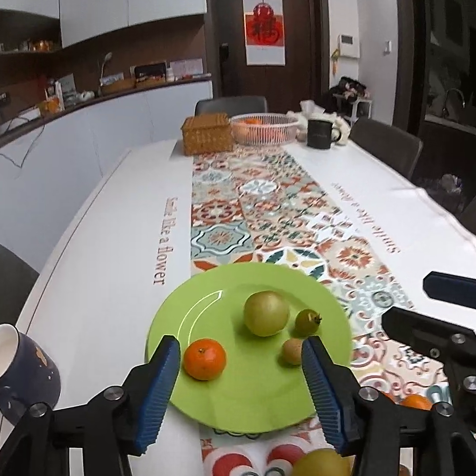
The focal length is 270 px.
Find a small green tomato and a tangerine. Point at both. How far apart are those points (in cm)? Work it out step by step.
Small green tomato: pixel (308, 322), depth ≈ 28.0 cm
Tangerine: pixel (204, 359), depth ≈ 24.4 cm
Offset across the image ≈ 10.9 cm
Depth offset = 28.0 − 24.4 = 3.6 cm
Distance = √(offset across the image² + depth offset²) = √(10.9² + 3.6²) = 11.5 cm
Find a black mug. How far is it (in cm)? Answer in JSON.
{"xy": [320, 134], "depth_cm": 78.6}
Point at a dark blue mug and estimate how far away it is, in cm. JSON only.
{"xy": [16, 370], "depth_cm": 18.2}
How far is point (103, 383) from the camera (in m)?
0.26
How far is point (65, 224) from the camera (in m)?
1.23
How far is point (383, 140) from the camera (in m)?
0.76
